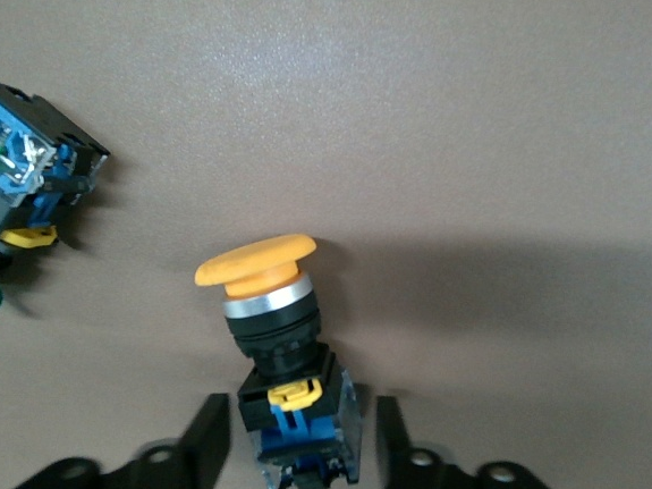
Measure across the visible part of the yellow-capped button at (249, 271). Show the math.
Physical size ≈ 3.2 cm
Edges: (207, 285), (313, 250)
Size in pixels = √((313 − 207)² + (285 − 250)²) = 112 px
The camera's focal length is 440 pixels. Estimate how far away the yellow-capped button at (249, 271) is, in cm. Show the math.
Distance = focal length × physical size / size in pixels = 440 × 3.2 / 112 = 12.6 cm
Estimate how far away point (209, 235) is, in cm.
15.8
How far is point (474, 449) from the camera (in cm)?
16.3
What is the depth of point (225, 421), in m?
0.157
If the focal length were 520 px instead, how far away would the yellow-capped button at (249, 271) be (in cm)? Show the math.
Distance = focal length × physical size / size in pixels = 520 × 3.2 / 112 = 14.9 cm
